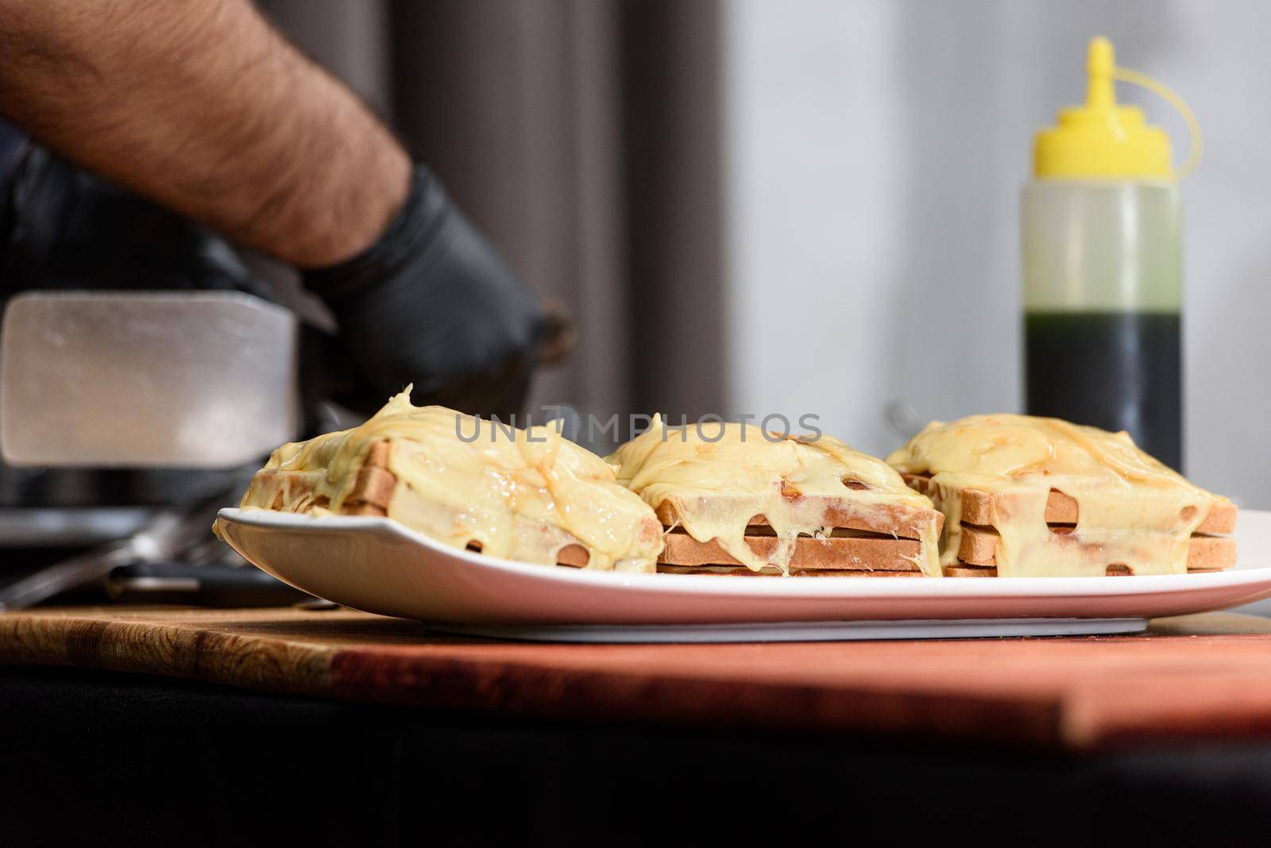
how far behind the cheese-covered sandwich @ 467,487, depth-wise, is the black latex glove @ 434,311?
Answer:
462mm
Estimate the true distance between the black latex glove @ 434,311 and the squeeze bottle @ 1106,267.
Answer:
368mm
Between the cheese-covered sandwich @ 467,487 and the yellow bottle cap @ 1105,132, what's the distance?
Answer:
372mm
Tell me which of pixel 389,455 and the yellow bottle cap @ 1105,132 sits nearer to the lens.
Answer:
pixel 389,455
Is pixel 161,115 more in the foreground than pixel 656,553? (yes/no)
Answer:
no
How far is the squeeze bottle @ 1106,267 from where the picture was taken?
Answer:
853mm
